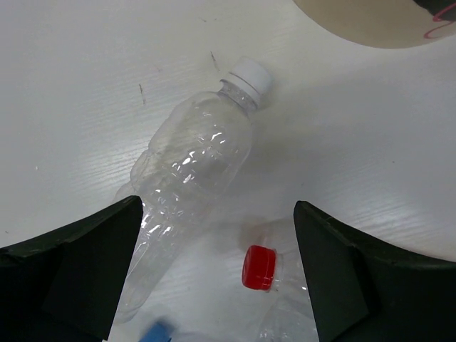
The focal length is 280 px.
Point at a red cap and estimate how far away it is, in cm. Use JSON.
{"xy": [258, 268], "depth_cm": 20.4}
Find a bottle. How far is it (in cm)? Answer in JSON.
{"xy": [195, 154], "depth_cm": 22.5}
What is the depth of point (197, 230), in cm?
24.3
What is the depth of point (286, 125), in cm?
23.3
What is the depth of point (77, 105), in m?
0.231
